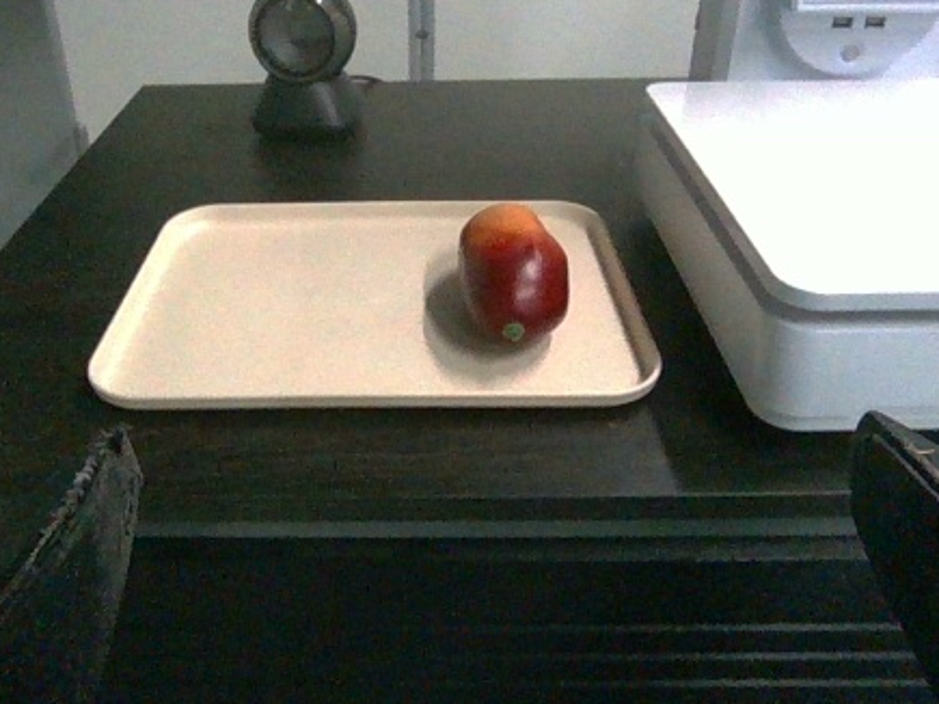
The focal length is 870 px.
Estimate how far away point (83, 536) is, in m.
0.085
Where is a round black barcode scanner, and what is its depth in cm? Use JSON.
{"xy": [305, 55], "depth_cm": 74.5}
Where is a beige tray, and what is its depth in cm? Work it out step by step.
Location: (281, 309)
Edge pixels: (119, 306), (637, 303)
Span in pixels = sqrt((637 - 119)**2 + (306 - 303)**2) = 518 px
Real span ~ 30.4 cm
Depth = focal length * real span / span in pixels = 870 * 30.4 / 518 = 51.1 cm
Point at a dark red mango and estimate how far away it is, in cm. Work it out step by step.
Location: (512, 273)
Edge pixels: (460, 274), (568, 274)
Span in pixels = 568 - 460 = 108 px
Real span ~ 5.8 cm
Depth = focal length * real span / span in pixels = 870 * 5.8 / 108 = 46.7 cm
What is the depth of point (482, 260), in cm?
47.1
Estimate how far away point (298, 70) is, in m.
0.749
